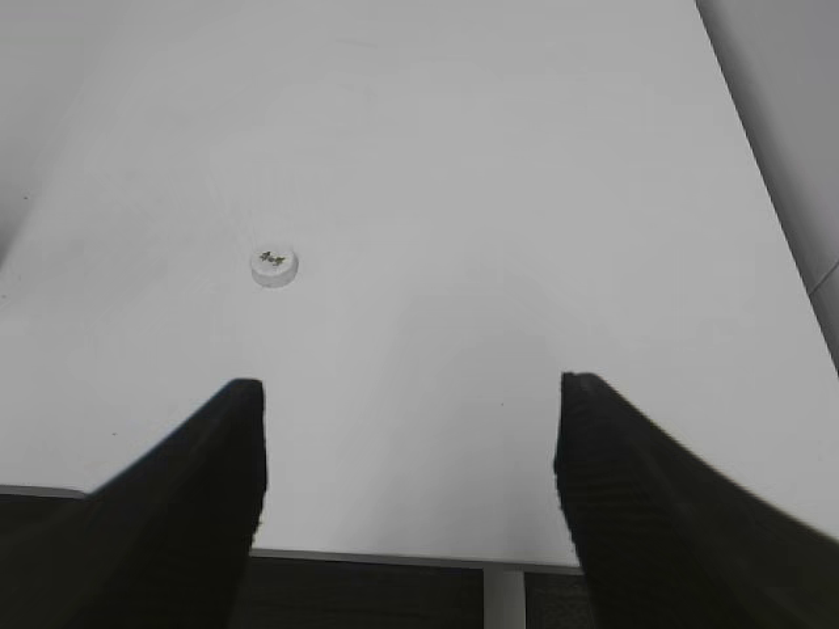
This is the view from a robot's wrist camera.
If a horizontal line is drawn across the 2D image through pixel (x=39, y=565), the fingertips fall above it.
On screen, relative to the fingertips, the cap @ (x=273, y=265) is higher.
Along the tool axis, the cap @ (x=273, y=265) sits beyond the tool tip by 293 millimeters.
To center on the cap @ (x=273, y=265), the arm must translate left.
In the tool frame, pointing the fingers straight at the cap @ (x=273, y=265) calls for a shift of 89 millimeters left and 86 millimeters down.
